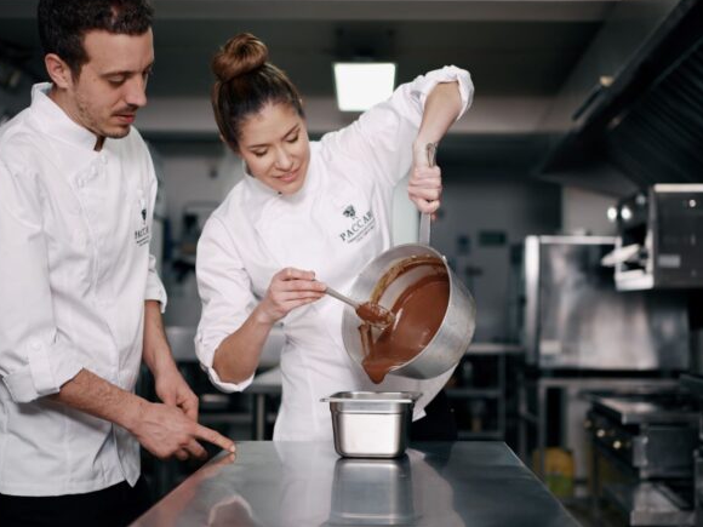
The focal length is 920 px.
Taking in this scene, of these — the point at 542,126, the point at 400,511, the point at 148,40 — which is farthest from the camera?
the point at 542,126

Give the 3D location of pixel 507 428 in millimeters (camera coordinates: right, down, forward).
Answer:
(1289, 1363, 7564)

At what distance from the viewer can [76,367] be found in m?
1.72

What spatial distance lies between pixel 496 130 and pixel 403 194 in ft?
6.24

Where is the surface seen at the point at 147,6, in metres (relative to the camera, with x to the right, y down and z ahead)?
(-0.39, -0.50, 1.79)

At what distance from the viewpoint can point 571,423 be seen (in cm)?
597

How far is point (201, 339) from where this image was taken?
203cm

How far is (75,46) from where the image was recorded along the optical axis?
1.71 meters

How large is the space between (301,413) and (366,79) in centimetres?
375

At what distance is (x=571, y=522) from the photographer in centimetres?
131

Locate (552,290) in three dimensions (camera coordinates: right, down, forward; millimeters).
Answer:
(1278, 170, 5804)

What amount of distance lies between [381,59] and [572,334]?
230 cm

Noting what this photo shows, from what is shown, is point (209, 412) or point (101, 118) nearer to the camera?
point (101, 118)

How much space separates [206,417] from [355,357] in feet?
14.9

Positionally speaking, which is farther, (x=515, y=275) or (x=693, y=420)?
(x=515, y=275)

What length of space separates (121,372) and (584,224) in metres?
5.48

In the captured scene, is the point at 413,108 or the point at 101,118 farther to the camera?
the point at 413,108

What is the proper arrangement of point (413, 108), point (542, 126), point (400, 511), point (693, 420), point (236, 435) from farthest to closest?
point (236, 435), point (542, 126), point (693, 420), point (413, 108), point (400, 511)

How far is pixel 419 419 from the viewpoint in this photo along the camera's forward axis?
86.0 inches

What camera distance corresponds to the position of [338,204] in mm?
2140

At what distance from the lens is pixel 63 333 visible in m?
1.85

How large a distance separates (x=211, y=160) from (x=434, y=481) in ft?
23.4

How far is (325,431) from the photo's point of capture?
2.13 m
